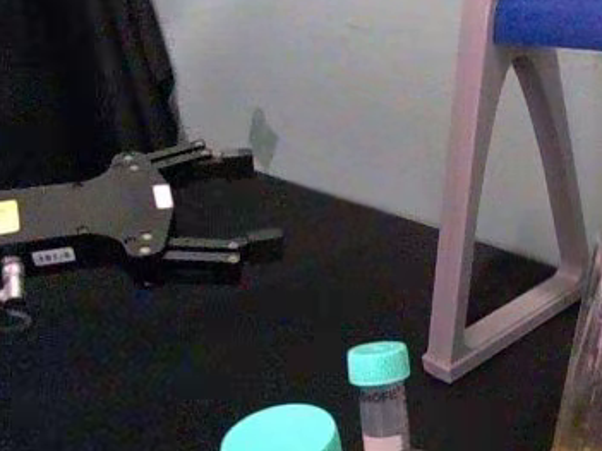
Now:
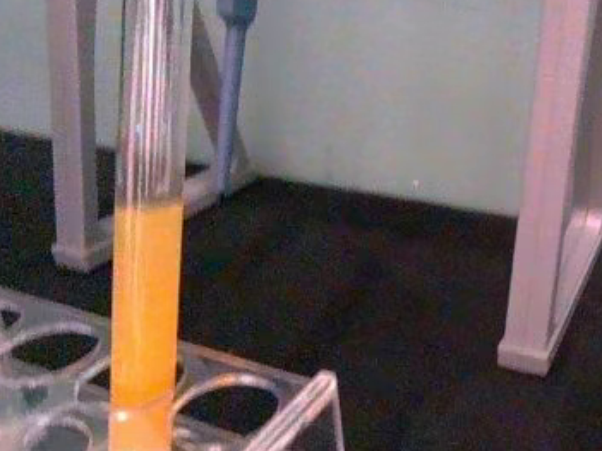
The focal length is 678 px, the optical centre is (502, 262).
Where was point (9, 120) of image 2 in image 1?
[386, 201]
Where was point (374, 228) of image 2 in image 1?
out of view
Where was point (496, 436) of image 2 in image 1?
out of view
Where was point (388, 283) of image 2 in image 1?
out of view
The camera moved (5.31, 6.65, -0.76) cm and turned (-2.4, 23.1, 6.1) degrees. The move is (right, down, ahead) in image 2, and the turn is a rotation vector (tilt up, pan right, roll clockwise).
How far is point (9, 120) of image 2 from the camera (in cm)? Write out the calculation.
Match in image 1: (386, 201)
Lens distortion: too large to triangulate
Depth ≈ 61.5 cm
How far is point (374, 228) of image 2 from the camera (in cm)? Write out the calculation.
Match in image 1: out of view, so can't triangulate
Depth ≈ 46.7 cm
